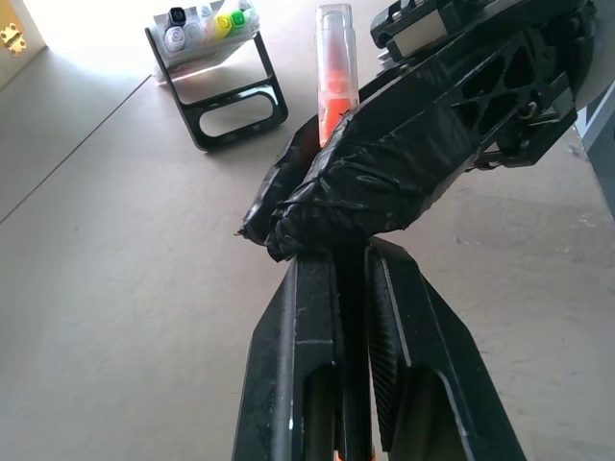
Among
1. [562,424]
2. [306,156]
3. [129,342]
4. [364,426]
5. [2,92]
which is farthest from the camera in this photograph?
[2,92]

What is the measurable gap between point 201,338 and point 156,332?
0.077ft

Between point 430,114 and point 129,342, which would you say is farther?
point 129,342

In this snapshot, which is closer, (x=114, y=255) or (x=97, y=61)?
(x=114, y=255)

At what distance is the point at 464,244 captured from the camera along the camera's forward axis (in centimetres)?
21.3

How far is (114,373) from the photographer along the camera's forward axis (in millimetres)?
173

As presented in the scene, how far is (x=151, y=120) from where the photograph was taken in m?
0.298

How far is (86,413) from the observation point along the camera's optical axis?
0.528ft

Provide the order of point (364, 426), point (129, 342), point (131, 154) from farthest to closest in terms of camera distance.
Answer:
1. point (131, 154)
2. point (129, 342)
3. point (364, 426)

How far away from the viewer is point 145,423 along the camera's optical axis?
158 millimetres

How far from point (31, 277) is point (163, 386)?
0.358 feet

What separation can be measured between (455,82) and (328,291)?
5.9 centimetres

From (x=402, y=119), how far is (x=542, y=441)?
0.477ft

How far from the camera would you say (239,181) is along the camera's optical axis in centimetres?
25.3

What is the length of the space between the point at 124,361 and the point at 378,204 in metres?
0.155

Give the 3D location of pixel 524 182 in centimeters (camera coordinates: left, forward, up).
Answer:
(-13.8, 24.0, 3.1)

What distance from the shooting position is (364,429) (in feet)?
0.243

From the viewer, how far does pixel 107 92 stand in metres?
0.326

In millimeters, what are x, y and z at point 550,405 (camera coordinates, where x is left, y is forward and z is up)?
(-101, 156, -73)

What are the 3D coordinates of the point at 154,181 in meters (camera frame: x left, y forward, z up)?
(0.105, 0.257, 0.034)

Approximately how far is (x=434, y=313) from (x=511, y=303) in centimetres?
14.9

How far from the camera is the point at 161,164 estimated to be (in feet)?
0.875

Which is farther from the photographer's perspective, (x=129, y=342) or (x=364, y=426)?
(x=129, y=342)
